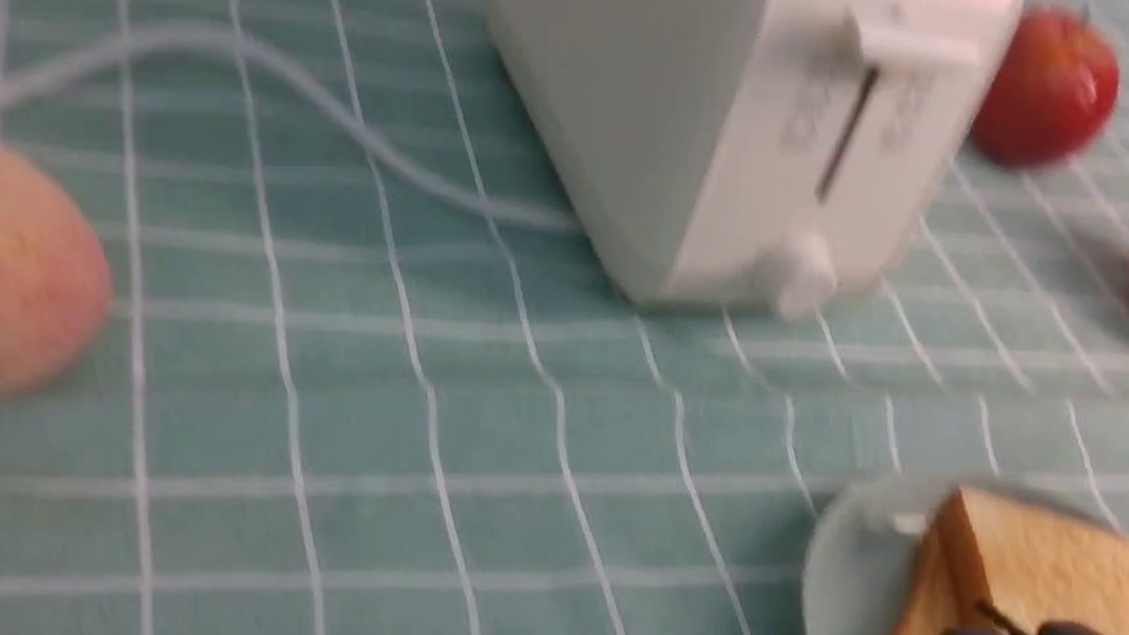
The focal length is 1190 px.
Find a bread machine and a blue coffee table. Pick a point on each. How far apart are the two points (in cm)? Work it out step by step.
Bread machine: at (708, 91), depth: about 41.3 cm
Blue coffee table: at (363, 512), depth: about 37.8 cm
Offset in the image plane: about 18.3 cm
Depth offset = 41.3 - 37.8 = 3.5 cm
Total distance = sqrt(offset in the image plane^2 + depth offset^2) = sqrt(18.3^2 + 3.5^2) = 18.6 cm
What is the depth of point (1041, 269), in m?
0.63
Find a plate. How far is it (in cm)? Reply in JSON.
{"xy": [836, 586], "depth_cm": 42.3}
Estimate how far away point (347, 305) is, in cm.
43.1
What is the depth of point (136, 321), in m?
0.39
